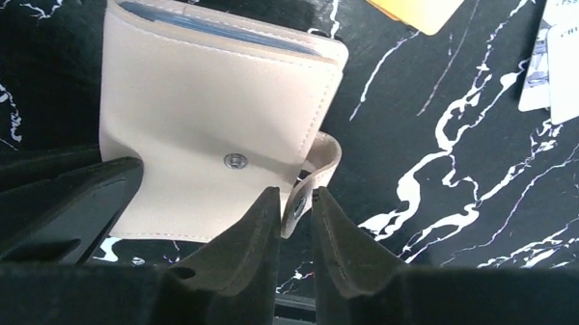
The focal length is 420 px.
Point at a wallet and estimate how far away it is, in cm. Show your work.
Location: (221, 83)
Edges: (101, 113), (318, 127)
Apparent size = √((318 − 101)² + (127 − 113)²) = 217 px
Real size ≈ 7.7 cm
Distance from the camera = focal length × real size / apparent size = 420 × 7.7 / 217 = 14.9 cm
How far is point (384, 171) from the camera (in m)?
0.20
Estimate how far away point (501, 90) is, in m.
0.18
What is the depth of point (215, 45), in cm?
13.0
